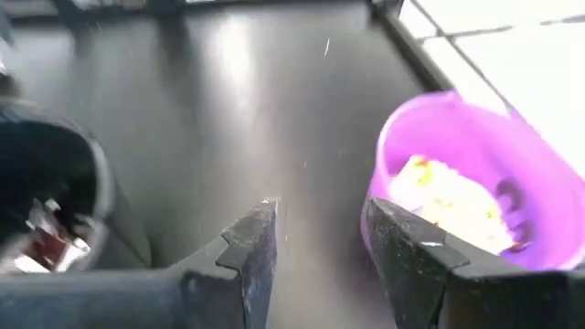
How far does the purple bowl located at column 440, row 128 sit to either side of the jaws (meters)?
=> Right 0.125 m.
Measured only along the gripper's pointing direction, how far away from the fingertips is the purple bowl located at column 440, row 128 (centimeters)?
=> 16.9 cm.
